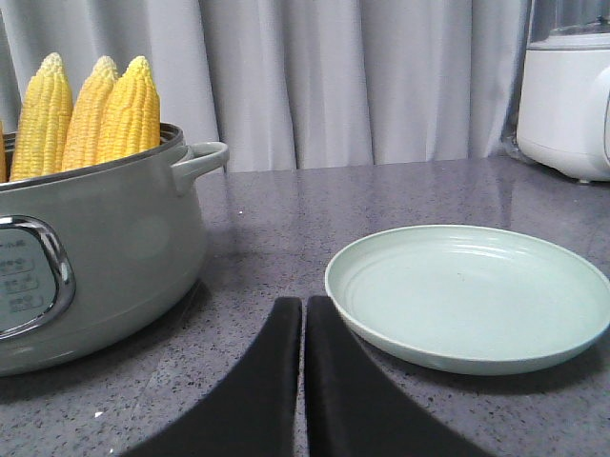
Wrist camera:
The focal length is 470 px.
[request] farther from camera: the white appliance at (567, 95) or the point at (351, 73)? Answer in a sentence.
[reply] Of the pair the white appliance at (567, 95) and the point at (351, 73), the one farther out is the point at (351, 73).
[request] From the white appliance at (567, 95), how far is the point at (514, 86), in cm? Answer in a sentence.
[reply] From the white appliance at (567, 95) to the point at (514, 86) it is 15.4 cm.
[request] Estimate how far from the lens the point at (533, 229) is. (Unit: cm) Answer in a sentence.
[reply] Looking through the camera, the point at (533, 229) is about 49.4 cm away.
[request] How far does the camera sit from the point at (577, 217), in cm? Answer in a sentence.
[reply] In camera coordinates, the point at (577, 217) has a depth of 51.6 cm.
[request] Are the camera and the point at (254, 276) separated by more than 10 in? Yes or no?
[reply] Yes
